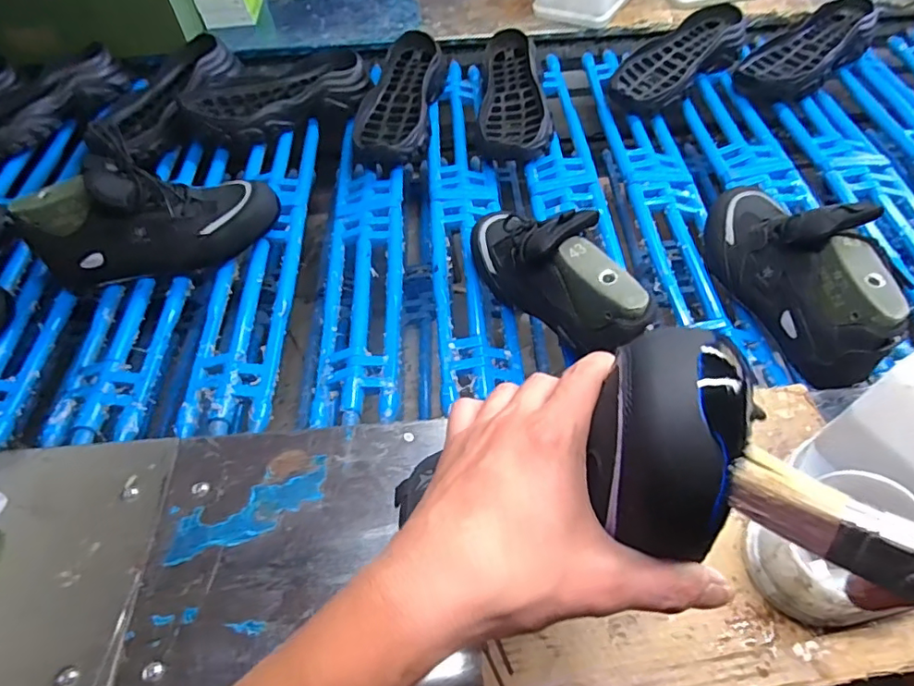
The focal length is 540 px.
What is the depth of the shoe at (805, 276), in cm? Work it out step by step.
Opposite edges: (705, 264), (891, 265)
Physical span parallel to the image plane ≈ 20.0 cm
Span in the image = √((891 − 705)² + (265 − 264)²) = 186 px
Distance = focal length × physical span / span in the image = 540 × 20.0 / 186 = 58.1 cm
